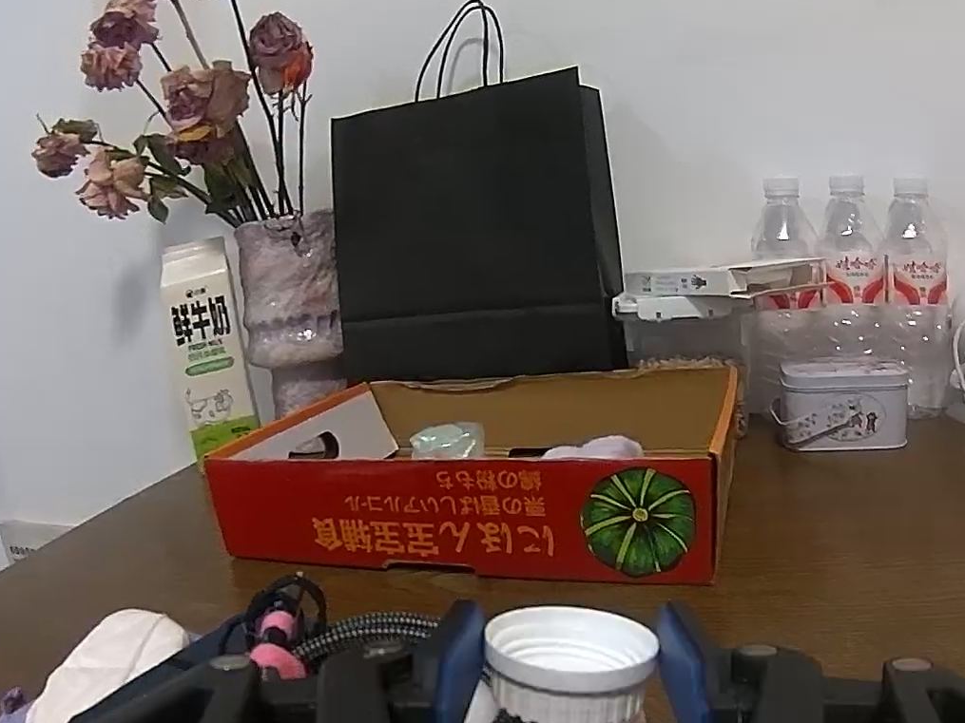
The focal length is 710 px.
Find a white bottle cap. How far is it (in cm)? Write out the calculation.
Location: (556, 664)
Edges: (487, 667), (654, 667)
Span in pixels = 654 − 487 = 167 px
True span ≈ 3.0 cm
Depth = focal length × true span / span in pixels = 710 × 3.0 / 167 = 12.8 cm
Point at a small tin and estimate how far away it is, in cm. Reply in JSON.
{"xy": [841, 403], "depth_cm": 52.9}
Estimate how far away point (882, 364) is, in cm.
54.8
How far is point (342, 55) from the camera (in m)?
0.666
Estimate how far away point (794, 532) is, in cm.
40.8
